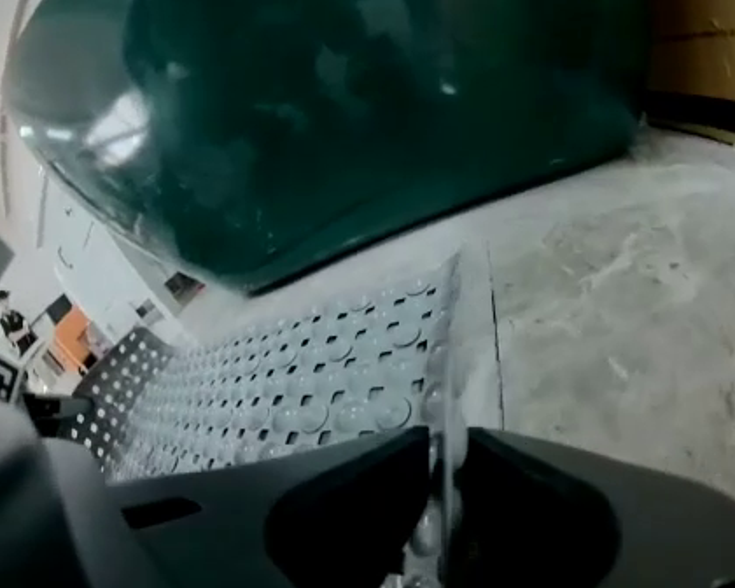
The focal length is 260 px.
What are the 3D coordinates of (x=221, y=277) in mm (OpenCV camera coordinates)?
(-227, -25, 410)

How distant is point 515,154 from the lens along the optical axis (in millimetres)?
240

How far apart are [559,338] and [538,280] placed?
0.05 metres

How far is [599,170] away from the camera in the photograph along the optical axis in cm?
22.9

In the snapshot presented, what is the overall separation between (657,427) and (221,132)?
38.9 centimetres

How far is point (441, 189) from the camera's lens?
281mm

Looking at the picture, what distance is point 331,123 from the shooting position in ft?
0.78

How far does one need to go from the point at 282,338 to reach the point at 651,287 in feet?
0.94

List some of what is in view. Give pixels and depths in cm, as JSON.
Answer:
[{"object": "mat", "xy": [286, 377], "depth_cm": 20.3}]

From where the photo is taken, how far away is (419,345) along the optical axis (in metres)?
0.16

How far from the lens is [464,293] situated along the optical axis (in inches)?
7.23

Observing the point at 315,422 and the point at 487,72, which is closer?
the point at 315,422

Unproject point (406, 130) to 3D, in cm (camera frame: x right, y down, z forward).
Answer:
(3.1, -16.1, 23.8)

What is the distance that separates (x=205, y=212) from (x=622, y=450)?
42.3 cm

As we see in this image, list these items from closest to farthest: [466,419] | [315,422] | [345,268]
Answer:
[466,419]
[315,422]
[345,268]

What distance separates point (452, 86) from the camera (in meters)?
0.20

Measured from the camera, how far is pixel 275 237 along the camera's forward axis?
0.34m
